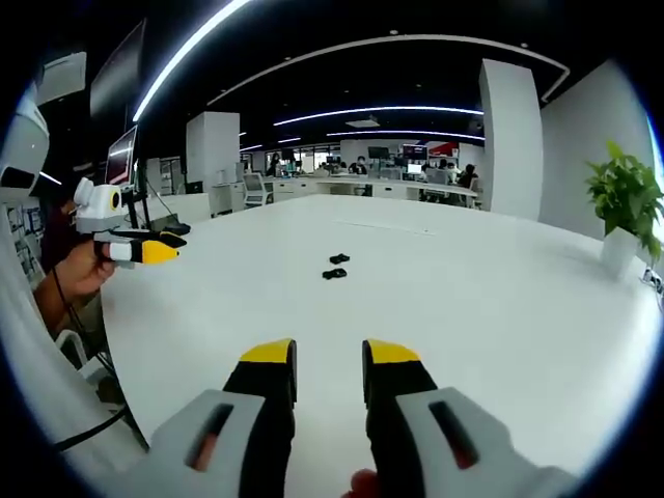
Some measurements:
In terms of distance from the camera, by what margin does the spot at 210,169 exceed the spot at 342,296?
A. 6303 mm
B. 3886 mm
B

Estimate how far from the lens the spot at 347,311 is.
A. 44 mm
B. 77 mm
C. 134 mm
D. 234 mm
D

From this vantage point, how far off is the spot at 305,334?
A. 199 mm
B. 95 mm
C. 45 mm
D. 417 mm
A

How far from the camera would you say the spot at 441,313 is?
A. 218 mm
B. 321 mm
A

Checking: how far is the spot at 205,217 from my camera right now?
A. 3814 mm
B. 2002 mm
B

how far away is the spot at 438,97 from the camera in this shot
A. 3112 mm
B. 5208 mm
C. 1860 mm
A

